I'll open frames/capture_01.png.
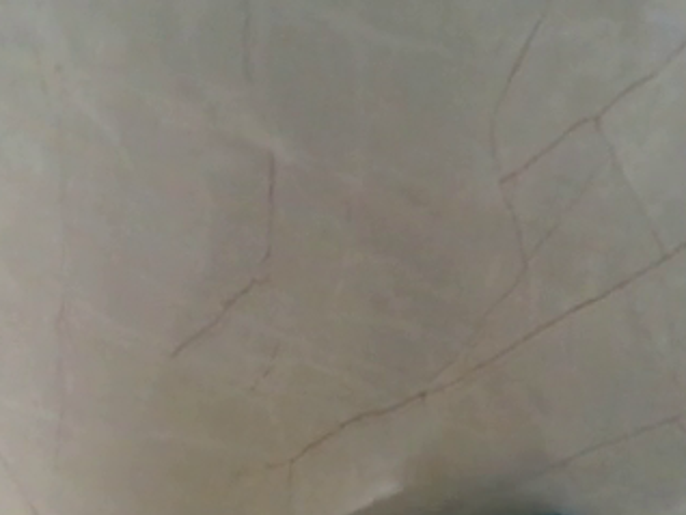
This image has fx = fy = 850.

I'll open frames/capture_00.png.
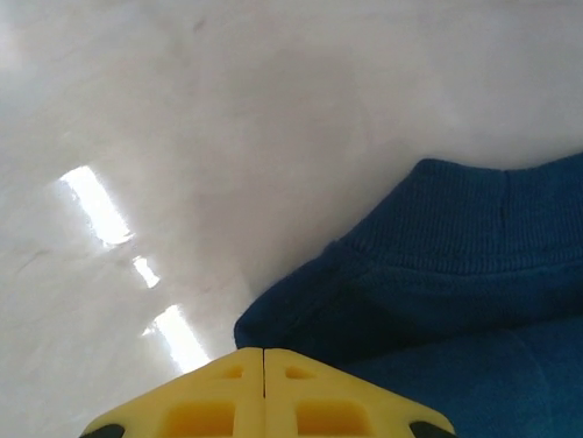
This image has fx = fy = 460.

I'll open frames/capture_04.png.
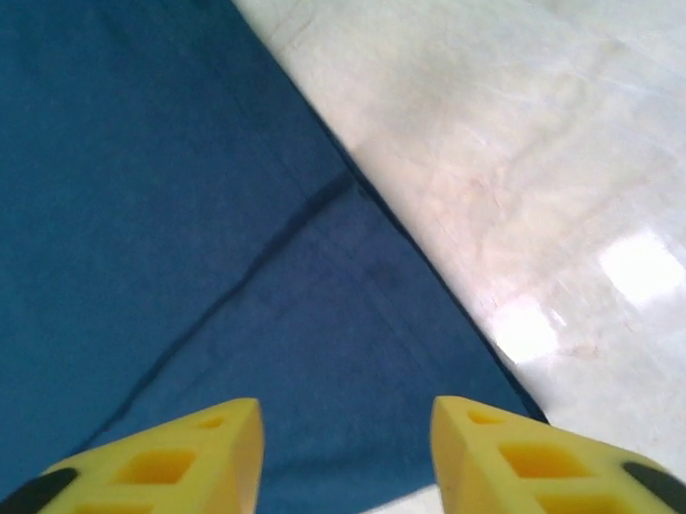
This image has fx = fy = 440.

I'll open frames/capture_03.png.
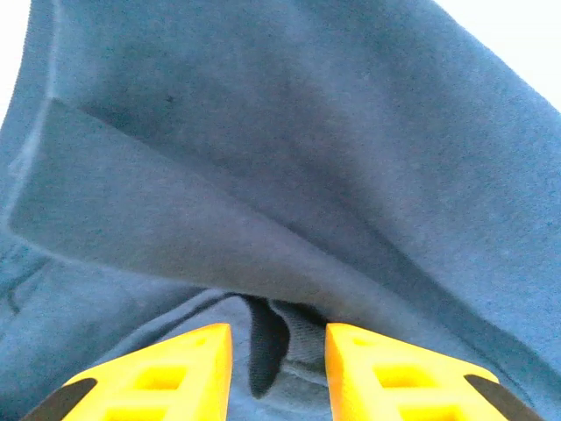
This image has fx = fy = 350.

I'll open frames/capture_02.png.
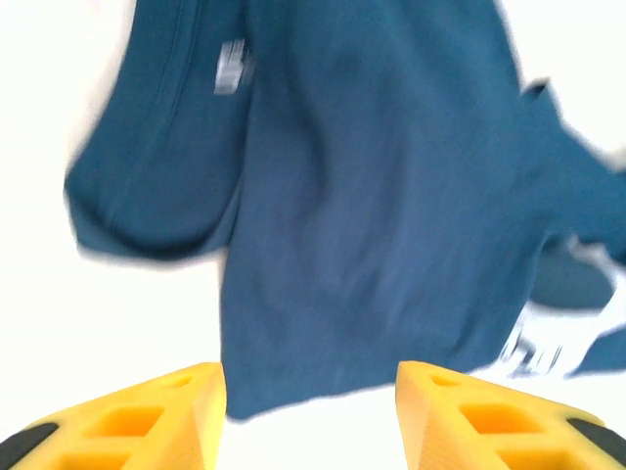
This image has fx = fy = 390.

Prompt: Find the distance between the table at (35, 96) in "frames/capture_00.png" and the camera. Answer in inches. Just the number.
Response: 4.0

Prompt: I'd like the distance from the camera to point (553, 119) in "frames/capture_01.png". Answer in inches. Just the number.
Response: 2.8

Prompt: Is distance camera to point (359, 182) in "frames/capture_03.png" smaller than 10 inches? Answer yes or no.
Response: Yes.

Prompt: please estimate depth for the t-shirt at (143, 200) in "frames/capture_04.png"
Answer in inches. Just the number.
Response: 6.8

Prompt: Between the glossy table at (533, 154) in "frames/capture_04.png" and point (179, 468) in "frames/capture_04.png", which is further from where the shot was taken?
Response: glossy table at (533, 154) in "frames/capture_04.png"

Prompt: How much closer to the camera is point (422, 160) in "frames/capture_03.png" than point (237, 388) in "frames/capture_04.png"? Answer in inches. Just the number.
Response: 3.9

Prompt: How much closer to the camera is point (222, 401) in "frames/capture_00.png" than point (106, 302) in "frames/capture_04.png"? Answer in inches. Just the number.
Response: 4.8

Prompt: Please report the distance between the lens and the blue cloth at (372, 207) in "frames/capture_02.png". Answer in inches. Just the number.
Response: 7.7

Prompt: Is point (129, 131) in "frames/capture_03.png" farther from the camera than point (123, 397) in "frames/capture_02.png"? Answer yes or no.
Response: Yes.

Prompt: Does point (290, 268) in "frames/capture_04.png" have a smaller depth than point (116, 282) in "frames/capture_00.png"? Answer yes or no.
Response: No.

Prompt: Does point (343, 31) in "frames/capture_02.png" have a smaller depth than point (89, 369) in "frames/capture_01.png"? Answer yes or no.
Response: No.

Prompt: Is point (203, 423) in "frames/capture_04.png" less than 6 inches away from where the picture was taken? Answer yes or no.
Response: Yes.

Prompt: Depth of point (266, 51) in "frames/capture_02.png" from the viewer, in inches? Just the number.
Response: 7.2

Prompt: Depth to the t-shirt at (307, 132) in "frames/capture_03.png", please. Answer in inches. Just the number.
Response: 4.1

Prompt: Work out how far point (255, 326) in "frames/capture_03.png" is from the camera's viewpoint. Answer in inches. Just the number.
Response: 4.4

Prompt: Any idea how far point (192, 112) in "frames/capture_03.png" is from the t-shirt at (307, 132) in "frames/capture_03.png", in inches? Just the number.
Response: 1.4

